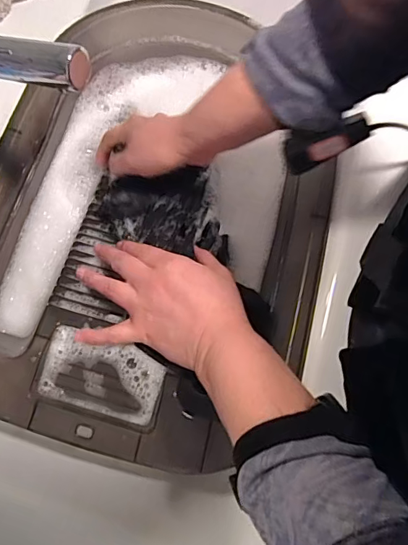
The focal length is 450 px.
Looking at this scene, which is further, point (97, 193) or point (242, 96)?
point (97, 193)

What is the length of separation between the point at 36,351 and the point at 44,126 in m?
0.231

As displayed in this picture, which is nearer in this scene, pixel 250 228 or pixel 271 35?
pixel 271 35

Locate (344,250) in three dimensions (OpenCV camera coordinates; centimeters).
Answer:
(13.0, -2.3, 45.3)

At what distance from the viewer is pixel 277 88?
0.331 m

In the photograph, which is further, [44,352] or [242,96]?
[44,352]

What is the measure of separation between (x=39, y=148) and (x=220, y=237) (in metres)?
0.215

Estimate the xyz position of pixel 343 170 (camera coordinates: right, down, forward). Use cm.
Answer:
(13.4, -10.1, 46.1)

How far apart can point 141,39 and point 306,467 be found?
0.462 m

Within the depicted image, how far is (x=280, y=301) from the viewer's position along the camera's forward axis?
1.532ft

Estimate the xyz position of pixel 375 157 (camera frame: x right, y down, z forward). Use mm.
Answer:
(163, -113, 458)

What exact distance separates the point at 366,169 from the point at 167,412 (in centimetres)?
29.5

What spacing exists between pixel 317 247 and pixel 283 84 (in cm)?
17.2

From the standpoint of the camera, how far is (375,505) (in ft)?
0.894

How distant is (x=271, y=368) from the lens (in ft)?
1.137

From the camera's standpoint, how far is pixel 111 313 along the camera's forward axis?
1.385ft

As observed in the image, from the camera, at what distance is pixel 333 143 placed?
37.4cm

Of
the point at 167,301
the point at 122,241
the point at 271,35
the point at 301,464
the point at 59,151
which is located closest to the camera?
the point at 301,464

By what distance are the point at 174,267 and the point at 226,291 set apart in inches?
1.88

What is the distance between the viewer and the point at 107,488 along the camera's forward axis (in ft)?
1.344

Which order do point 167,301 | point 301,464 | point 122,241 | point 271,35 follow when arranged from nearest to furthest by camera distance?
point 301,464 < point 271,35 < point 167,301 < point 122,241

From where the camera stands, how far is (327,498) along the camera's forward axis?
0.272 meters

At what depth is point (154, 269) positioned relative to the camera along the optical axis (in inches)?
15.50
